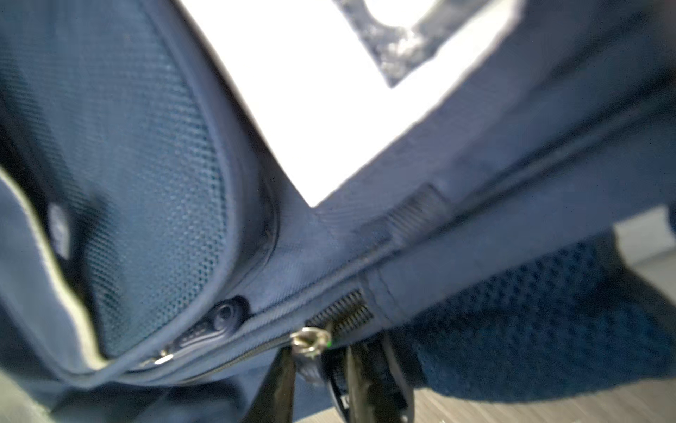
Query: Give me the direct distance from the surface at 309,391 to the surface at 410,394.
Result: 3.8 cm
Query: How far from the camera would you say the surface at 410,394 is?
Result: 7.8 cm
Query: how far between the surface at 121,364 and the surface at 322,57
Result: 11.9 cm
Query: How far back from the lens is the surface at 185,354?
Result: 8.9 cm
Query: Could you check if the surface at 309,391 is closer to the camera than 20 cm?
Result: yes
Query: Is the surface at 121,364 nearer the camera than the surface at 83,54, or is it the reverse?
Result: the surface at 83,54
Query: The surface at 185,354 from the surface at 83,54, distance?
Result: 9.5 cm
